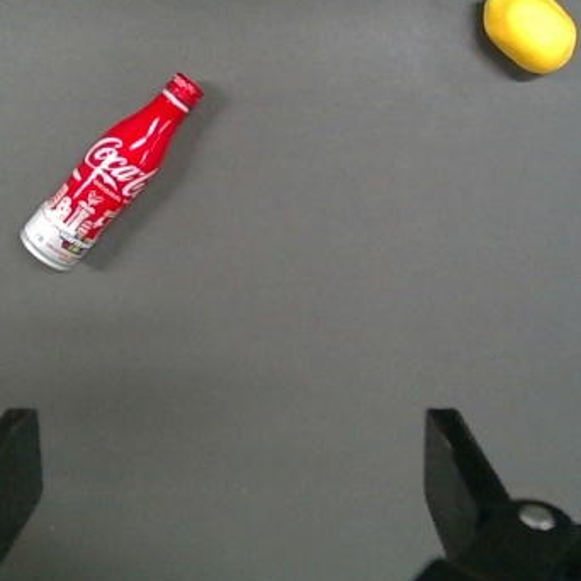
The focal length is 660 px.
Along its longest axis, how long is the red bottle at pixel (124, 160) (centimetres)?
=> 19.5 cm.
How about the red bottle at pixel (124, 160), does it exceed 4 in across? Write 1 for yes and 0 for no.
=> 0
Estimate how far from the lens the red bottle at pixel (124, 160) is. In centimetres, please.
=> 53.1 cm.
